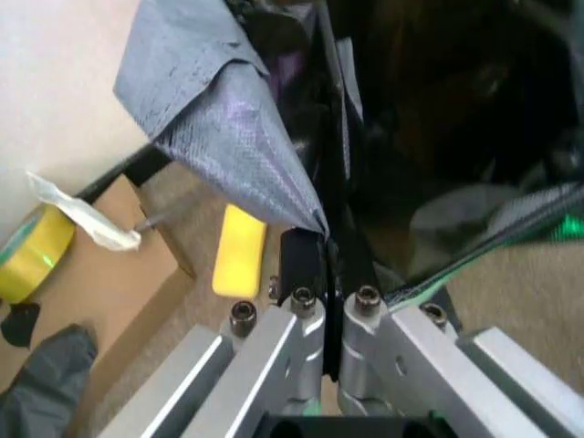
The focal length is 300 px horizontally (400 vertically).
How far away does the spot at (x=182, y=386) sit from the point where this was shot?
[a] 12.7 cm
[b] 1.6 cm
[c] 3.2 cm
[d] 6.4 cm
[d]
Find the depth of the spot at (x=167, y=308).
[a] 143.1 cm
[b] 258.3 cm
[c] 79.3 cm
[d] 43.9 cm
[d]
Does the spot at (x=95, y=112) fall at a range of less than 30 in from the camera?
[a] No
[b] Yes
[b]
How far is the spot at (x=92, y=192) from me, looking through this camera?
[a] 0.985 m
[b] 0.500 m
[b]
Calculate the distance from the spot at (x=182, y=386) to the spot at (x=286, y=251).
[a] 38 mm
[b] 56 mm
[b]
